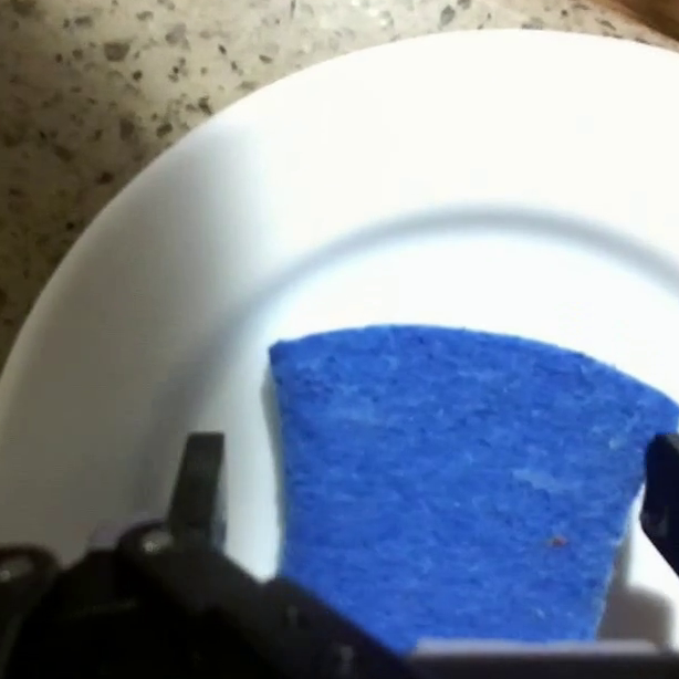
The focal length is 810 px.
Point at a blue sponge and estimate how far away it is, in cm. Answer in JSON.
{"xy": [465, 435], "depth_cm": 16.6}
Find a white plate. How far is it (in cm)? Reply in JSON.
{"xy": [547, 186], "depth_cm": 16.6}
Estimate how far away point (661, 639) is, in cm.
18.2
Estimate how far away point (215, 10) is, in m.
0.177
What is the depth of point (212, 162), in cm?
16.0
